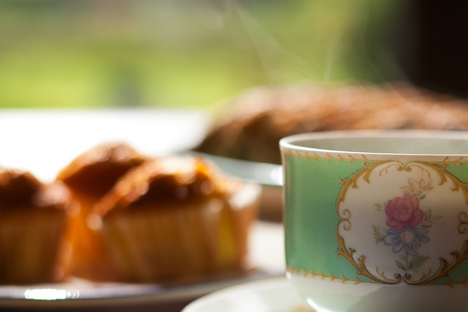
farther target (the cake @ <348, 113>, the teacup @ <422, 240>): the cake
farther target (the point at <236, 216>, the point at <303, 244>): the point at <236, 216>
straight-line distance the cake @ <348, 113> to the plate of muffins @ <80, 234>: 29.6 cm
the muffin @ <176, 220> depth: 57.6 cm
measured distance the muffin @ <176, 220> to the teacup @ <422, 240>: 15.4 cm
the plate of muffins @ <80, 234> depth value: 61.7 cm
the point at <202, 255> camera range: 58.4 cm
